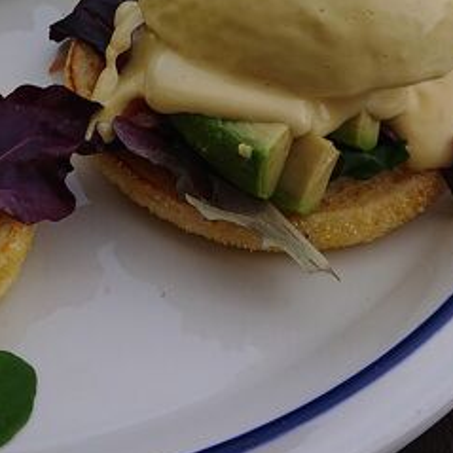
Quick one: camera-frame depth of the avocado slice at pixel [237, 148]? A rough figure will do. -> approximately 0.26 metres
